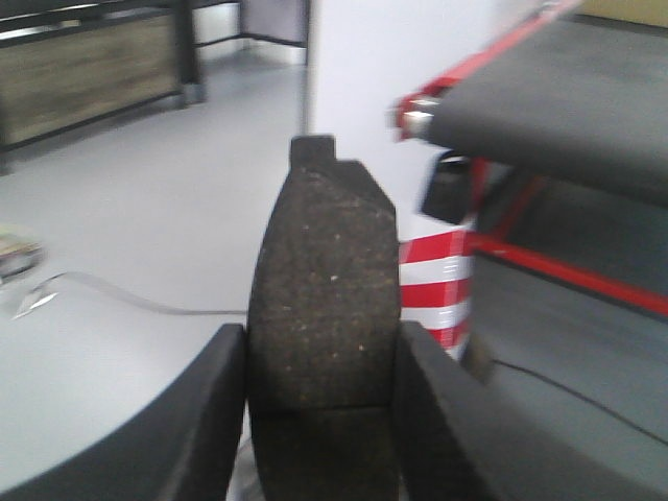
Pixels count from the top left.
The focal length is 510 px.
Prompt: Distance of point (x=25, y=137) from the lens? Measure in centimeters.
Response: About 261 centimeters.

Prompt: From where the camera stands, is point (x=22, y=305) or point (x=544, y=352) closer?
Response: Point (x=544, y=352).

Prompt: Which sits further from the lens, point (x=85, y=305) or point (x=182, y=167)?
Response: Point (x=182, y=167).

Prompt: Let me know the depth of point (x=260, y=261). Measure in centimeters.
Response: About 12 centimeters.

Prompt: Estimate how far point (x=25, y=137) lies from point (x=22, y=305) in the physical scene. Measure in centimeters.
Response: About 116 centimeters.

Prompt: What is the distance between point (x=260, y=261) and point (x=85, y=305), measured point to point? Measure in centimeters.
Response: About 189 centimeters.

